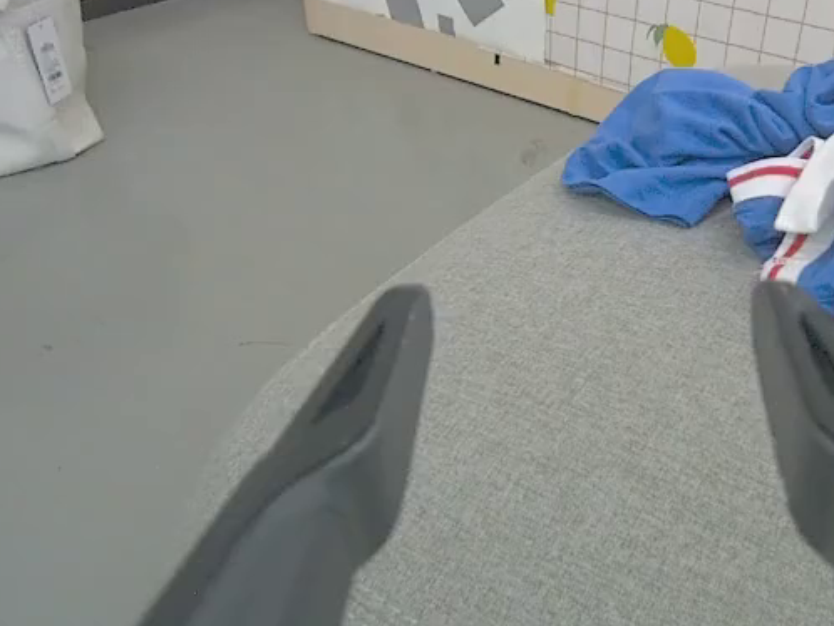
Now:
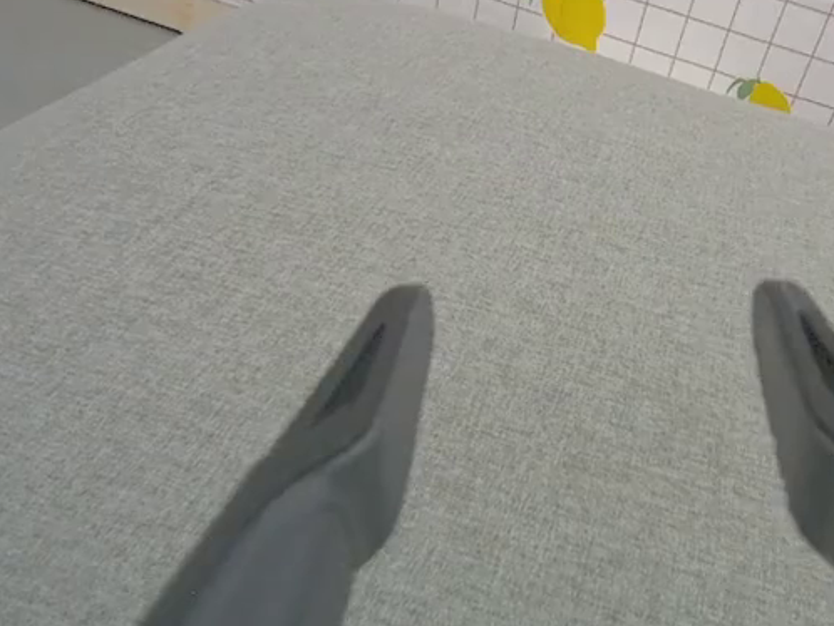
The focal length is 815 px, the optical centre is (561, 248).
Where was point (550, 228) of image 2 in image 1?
out of view
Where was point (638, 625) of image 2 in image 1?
out of view
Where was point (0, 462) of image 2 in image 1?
[647, 317]
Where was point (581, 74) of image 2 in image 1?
out of view
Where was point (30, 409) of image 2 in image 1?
[654, 293]
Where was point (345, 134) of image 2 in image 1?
hidden
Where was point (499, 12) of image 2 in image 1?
out of view
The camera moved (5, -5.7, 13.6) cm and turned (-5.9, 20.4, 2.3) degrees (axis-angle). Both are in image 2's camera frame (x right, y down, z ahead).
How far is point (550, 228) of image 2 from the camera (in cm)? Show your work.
Match in image 1: out of view, so can't triangulate
Estimated depth ≈ 29.6 cm
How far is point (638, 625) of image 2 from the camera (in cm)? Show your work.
Match in image 1: out of view, so can't triangulate
Estimated depth ≈ 18.5 cm
